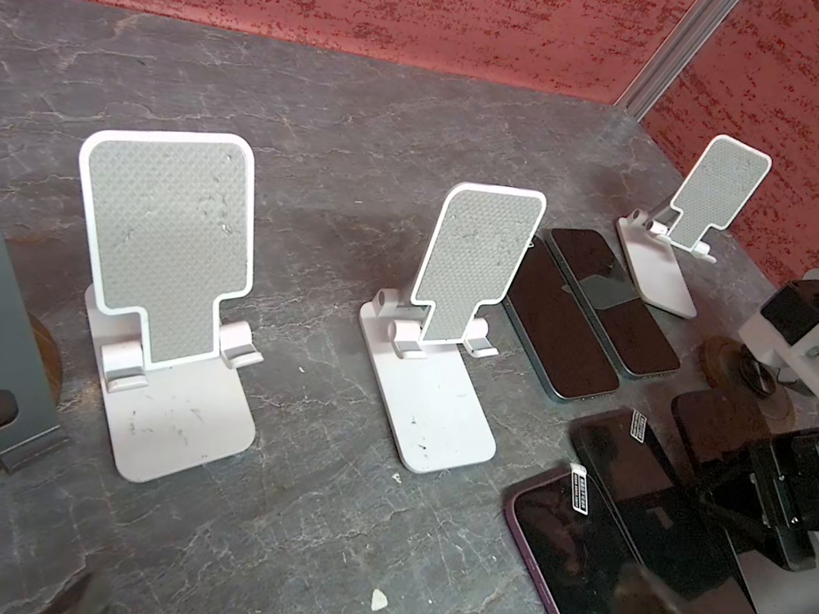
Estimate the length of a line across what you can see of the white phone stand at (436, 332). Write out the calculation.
Actual span ≈ 14.9 cm
Endpoints: (409, 468), (467, 183)
Span in pixels = √((467 − 409)² + (468 − 183)²) = 291 px
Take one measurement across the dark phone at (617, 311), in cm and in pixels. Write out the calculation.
Actual span ≈ 14.4 cm
Endpoints: (568, 228), (655, 374)
Span in pixels = √((655 − 568)² + (374 − 228)²) = 170 px
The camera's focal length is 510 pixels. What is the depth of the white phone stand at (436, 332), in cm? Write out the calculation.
Distance = focal length × actual span / span in pixels = 510 × 14.9 / 291 = 26.1 cm
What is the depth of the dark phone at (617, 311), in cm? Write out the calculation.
Distance = focal length × actual span / span in pixels = 510 × 14.4 / 170 = 43.2 cm
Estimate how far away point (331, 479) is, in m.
0.270
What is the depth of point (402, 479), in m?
0.285
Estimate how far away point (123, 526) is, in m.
0.224
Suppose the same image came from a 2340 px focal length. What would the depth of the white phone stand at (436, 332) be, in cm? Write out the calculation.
Distance = focal length × actual span / span in pixels = 2340 × 14.9 / 291 = 119.8 cm
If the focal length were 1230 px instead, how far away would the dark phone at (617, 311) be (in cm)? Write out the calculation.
Distance = focal length × actual span / span in pixels = 1230 × 14.4 / 170 = 104.2 cm
